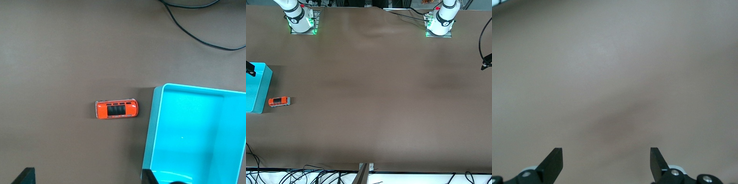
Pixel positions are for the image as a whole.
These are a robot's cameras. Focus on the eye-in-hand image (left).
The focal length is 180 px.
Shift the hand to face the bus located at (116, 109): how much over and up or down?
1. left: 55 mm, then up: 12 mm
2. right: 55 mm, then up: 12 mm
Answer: 2
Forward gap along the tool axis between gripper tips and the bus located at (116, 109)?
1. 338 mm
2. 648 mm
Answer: 1
